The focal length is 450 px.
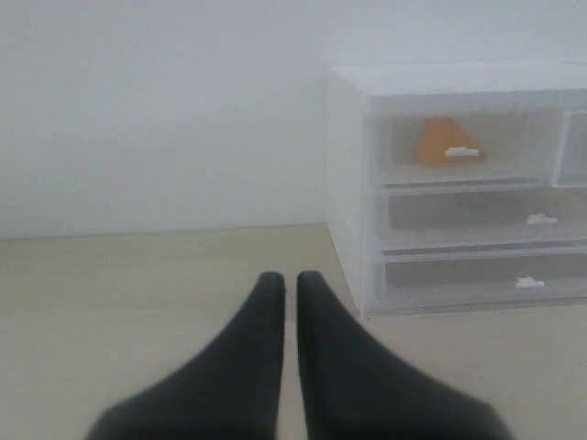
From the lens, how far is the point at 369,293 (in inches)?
18.66

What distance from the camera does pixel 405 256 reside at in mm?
460

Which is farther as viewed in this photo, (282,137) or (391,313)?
(282,137)

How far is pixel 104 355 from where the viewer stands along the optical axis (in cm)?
44.0

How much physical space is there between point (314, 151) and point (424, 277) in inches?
10.24

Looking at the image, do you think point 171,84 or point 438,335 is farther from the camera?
point 171,84

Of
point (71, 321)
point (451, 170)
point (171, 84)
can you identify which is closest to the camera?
point (451, 170)

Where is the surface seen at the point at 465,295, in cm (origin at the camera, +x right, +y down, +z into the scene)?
(18.6, 10.3, 48.6)

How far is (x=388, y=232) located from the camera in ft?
1.502

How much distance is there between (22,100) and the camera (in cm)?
60.7

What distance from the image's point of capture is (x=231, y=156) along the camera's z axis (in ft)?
2.146

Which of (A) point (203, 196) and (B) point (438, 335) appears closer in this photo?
(B) point (438, 335)

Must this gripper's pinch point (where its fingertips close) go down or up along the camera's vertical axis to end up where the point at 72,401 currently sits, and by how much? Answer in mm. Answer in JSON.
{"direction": "down", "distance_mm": 140}

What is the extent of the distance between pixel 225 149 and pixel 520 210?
0.388 metres

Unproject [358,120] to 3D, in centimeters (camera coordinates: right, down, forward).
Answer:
(6.4, -7.6, 43.5)

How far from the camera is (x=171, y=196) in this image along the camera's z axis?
0.672 m

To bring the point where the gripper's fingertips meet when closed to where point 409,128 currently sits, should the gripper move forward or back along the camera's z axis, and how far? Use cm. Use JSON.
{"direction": "forward", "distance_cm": 30.2}

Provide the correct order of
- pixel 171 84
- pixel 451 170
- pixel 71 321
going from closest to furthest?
pixel 451 170, pixel 71 321, pixel 171 84

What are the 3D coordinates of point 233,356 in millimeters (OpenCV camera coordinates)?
(-10, 26, 75)

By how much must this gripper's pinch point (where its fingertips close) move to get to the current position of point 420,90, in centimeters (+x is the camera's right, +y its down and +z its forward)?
(11.3, -12.9, 28.4)

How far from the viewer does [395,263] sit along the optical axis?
1.535 ft

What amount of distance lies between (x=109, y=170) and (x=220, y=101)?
190mm

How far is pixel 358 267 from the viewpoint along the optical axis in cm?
47.5

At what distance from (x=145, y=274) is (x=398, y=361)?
0.552 meters

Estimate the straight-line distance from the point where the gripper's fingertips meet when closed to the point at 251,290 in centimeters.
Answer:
43.0

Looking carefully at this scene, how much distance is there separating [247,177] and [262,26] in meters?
0.210

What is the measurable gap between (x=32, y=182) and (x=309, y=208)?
0.401m
